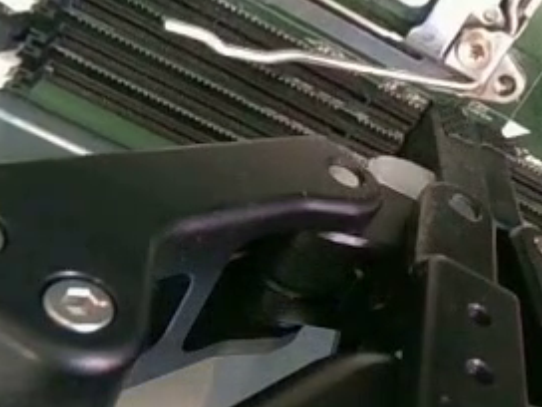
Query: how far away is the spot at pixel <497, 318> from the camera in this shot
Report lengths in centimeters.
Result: Its depth is about 9.1cm.
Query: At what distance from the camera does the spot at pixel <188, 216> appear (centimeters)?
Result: The camera is 8.9cm from the spot at pixel <188, 216>.
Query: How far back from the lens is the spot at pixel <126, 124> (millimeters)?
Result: Its depth is about 206mm.
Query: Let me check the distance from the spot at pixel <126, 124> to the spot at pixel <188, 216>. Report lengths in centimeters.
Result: Roughly 12.1cm.
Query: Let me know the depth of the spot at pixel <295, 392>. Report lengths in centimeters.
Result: The camera is 8.0cm from the spot at pixel <295, 392>.
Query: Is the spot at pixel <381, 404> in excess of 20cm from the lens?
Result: No
